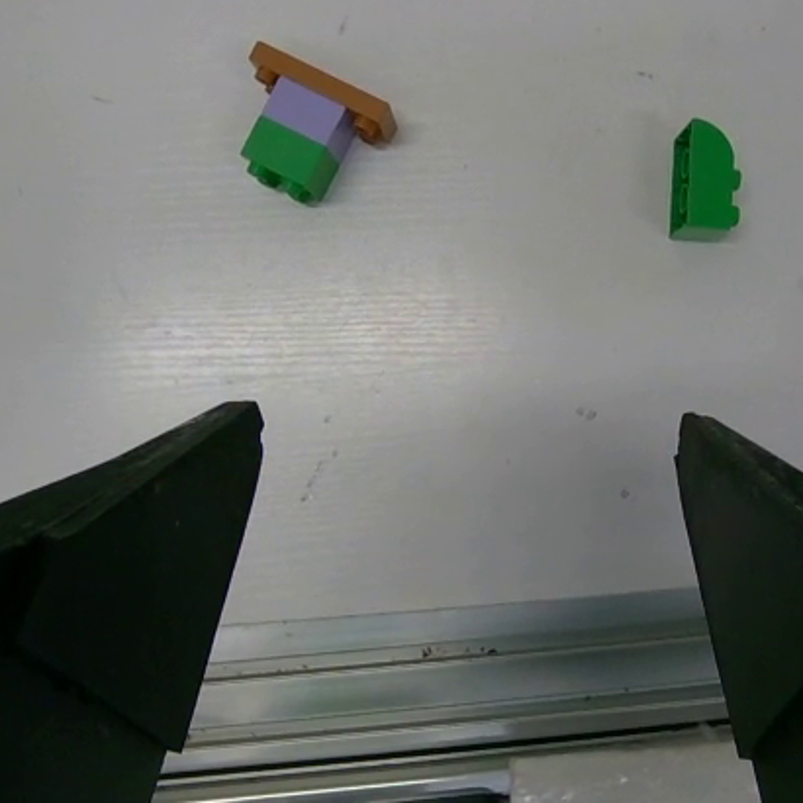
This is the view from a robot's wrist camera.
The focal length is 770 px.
Query: what depth is the purple lego located at 292,106 at
I need it in inches.
Result: Its depth is about 12.7 inches.
Query: distance from camera to the green lego located at 706,177, in inches?
Result: Depth: 12.9 inches.
Query: What's the overall length of the green lego located at 706,177, in inches?
Result: Somewhere around 2.0 inches.
